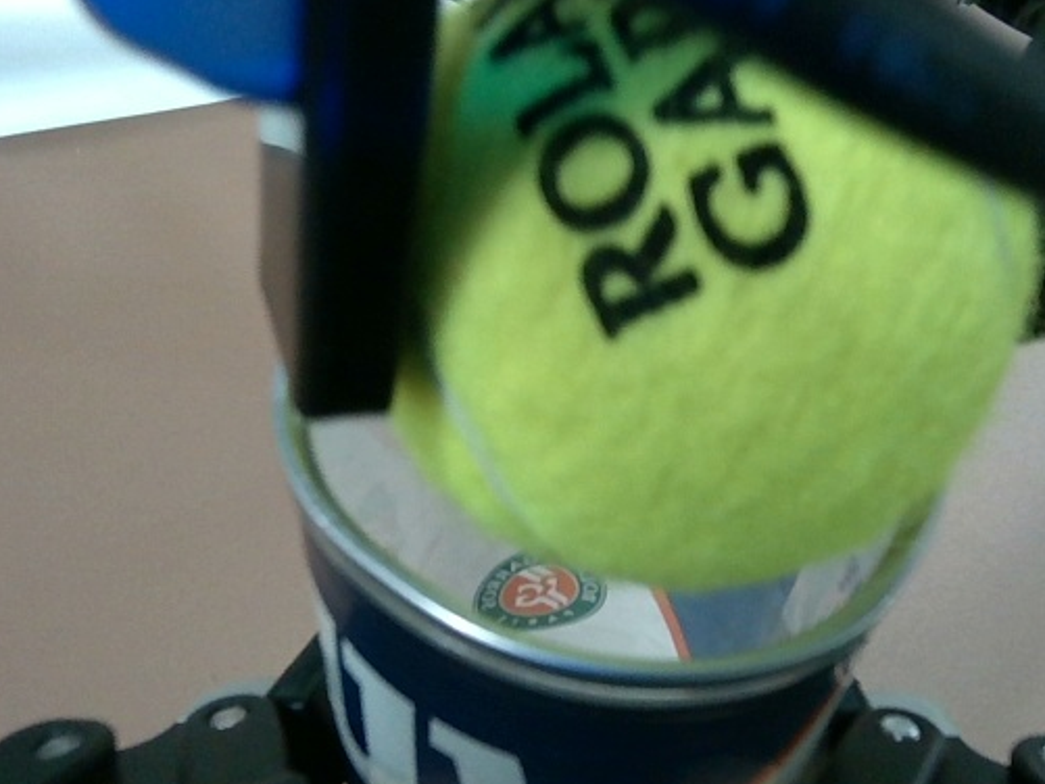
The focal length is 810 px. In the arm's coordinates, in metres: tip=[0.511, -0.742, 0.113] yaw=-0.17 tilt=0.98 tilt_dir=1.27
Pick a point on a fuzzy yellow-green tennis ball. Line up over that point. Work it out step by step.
Fuzzy yellow-green tennis ball: pixel (718, 322)
Spot straight below the gripper: (583, 662)
Offset right in the picture ≈ -0.003 m
Offset up in the picture ≈ -0.035 m (as if seen from straight overhead; perspective puts the point's pixel above the landing spot)
Picture right, in the arm's axes = (cos(yaw), sin(yaw)) = (cos(-0.17), sin(-0.17)) = (0.986, -0.169)
Picture up, in the arm's axes = (-sin(yaw), cos(yaw)) = (0.169, 0.986)
Move = offset right × picture right + offset up × picture up = -0.003 × (0.986, -0.169) + (-0.035) × (0.169, 0.986) = (-0.009, -0.034) m
Goal = tip + move = (0.511, -0.742) + (-0.009, -0.034) = (0.502, -0.776) m
Distance to move = √((-0.009)² + (-0.034)²) = 0.035 m
Lined up to begin with (within 0.02 m)? 0.035 ≥ 0.02, so no
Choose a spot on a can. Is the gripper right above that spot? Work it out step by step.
Can: pixel (528, 703)
Spot straight below the gripper: (583, 662)
Offset right in the picture ≈ -0.013 m
Offset up in the picture ≈ -0.047 m
Picture right, in the arm's axes = (cos(yaw), sin(yaw)) = (cos(-0.17), sin(-0.17)) = (0.986, -0.169)
Picture up, in the arm's axes = (-sin(yaw), cos(yaw)) = (0.169, 0.986)
Move = offset right × picture right + offset up × picture up = -0.013 × (0.986, -0.169) + (-0.047) × (0.169, 0.986) = (-0.021, -0.044) m
Goal = tip + move = (0.511, -0.742) + (-0.021, -0.044) = (0.490, -0.786) m
Distance to move = √((-0.021)² + (-0.044)²) = 0.049 m
Lined up (within 0.02 m)? 0.049 ≥ 0.02, so no
